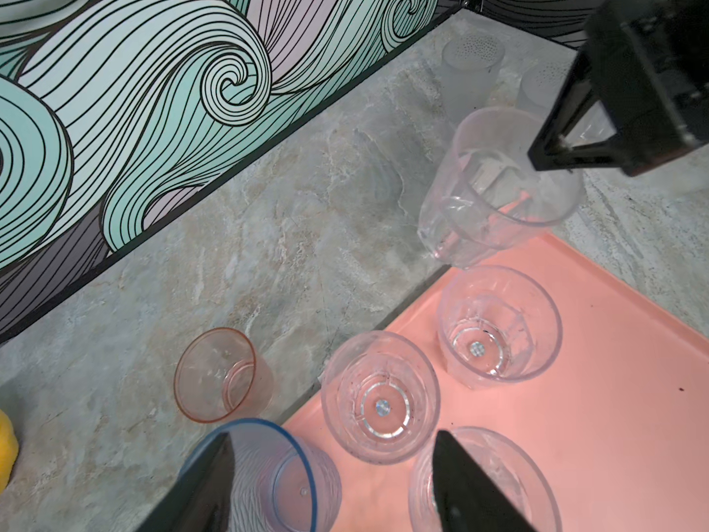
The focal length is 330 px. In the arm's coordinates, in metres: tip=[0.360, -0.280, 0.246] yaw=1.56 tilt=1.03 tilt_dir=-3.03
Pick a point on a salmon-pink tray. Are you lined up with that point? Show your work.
Salmon-pink tray: pixel (666, 441)
Where the gripper would land if lowered straight down: (384, 465)
Gap right in the image ≈ 0.225 m
Gap up in the image ≈ 0.011 m
Image right, in the arm's axes = (cos(yaw), sin(yaw)) = (cos(1.56), sin(1.56)) = (0.011, 1.000)
Image up, in the arm's axes = (-sin(yaw), cos(yaw)) = (-1.000, 0.011)
Move = gap right × image right + gap up × image up = 0.225 × (0.011, 1.000) + 0.011 × (-1.000, 0.011) = (-0.009, 0.225) m
Target = tip + move = (0.360, -0.280) + (-0.009, 0.225) = (0.351, -0.055) m
Distance to move = √((-0.009)² + 0.225²) = 0.225 m
Lined up (within 0.02 m)? 0.225 ≥ 0.02, so no
